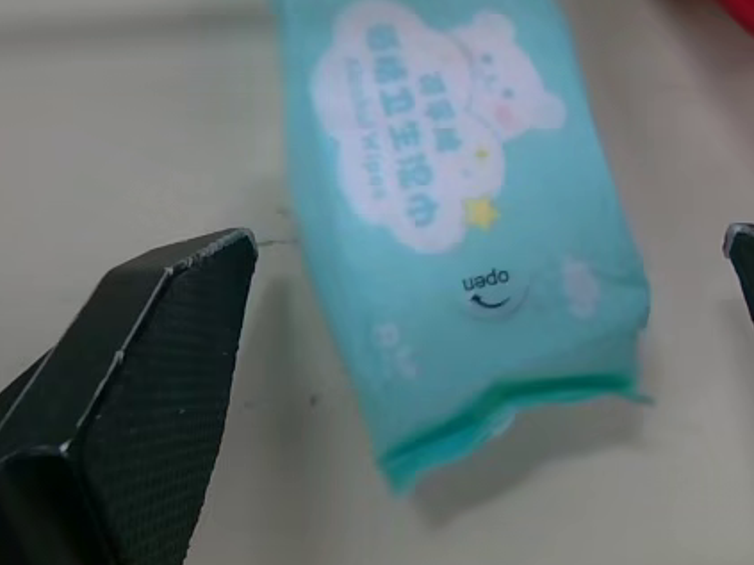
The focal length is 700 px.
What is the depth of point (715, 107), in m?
0.127
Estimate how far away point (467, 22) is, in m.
0.109
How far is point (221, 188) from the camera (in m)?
0.116
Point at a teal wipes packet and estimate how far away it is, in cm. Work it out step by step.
Location: (473, 257)
Opposite edges: (292, 199), (587, 107)
Apparent span = √((587 - 292)² + (199 - 107)²) = 309 px
True span ≈ 4.6 cm
Depth = focal length × true span / apparent span = 700 × 4.6 / 309 = 10.4 cm
